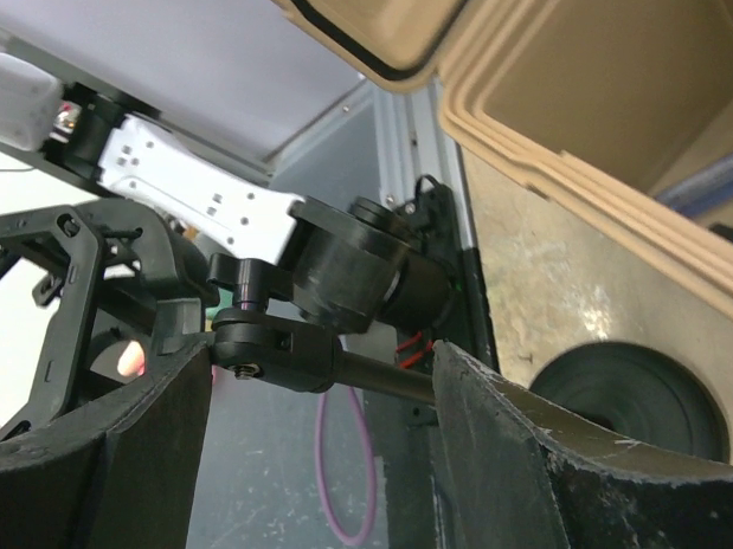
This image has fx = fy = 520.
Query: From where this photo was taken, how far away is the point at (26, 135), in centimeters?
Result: 34 cm, roughly.
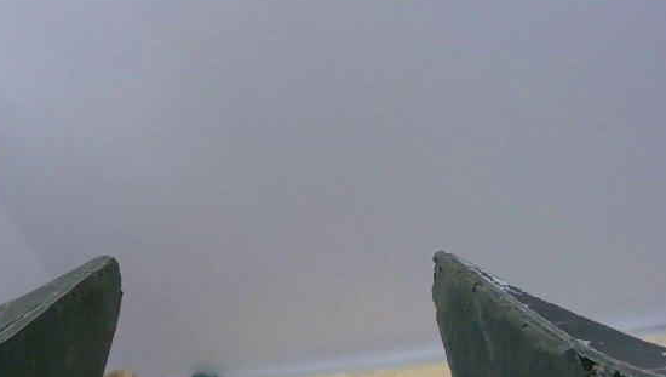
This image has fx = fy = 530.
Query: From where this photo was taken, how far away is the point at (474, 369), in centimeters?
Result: 12 cm, roughly.
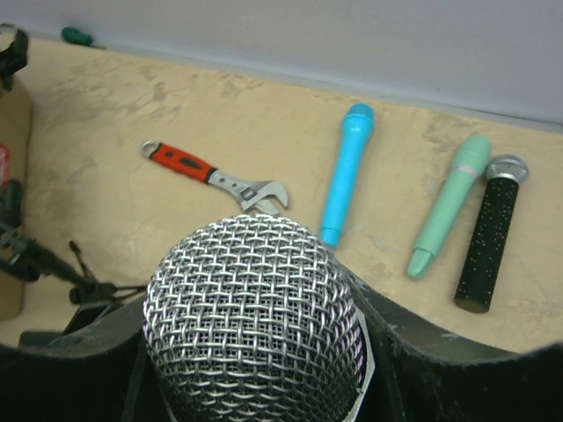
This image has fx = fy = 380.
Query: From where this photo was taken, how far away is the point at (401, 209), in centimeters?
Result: 54 cm, roughly.
